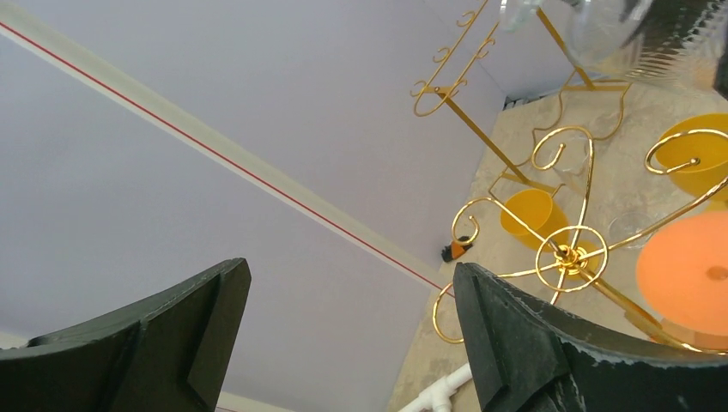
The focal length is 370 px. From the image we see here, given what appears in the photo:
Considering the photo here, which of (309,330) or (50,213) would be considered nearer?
(50,213)

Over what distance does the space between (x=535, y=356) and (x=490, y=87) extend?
103.4 cm

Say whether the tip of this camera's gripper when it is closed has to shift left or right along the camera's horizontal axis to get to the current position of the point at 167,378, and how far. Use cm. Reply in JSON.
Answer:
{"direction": "left", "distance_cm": 4.2}

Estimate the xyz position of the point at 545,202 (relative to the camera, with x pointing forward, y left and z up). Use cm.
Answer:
(54.7, -26.2, 0.9)

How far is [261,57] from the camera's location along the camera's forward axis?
661 millimetres

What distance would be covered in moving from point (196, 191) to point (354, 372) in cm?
45.8

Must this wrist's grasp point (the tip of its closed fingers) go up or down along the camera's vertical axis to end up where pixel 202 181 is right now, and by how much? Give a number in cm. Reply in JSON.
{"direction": "up", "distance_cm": 6.9}

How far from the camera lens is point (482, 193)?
0.89 m

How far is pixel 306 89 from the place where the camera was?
707 mm

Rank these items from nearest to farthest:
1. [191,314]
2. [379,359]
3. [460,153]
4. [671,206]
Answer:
[191,314] → [671,206] → [379,359] → [460,153]

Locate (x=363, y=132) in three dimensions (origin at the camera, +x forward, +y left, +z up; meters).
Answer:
(0.774, 0.013, 0.161)

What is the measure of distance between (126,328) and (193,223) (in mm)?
559

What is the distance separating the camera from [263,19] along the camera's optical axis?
0.67 m

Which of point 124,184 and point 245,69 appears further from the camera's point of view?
point 245,69

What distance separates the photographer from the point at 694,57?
0.531 feet

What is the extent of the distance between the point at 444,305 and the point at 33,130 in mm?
751

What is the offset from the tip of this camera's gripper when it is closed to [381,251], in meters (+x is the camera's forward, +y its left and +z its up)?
(0.297, -0.022, -0.026)

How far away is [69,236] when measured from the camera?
1.640ft

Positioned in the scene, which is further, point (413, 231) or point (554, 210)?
point (413, 231)

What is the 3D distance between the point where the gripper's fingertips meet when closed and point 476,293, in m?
0.05

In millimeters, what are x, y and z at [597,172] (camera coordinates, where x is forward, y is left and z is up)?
(680, -424, 68)

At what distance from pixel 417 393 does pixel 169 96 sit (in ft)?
2.28

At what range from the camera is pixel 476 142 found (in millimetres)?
953

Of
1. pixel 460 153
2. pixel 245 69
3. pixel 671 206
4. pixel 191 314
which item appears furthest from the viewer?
pixel 460 153

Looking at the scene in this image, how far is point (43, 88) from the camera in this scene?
490mm

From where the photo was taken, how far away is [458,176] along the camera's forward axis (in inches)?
36.02

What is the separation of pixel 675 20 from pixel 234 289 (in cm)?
21.3
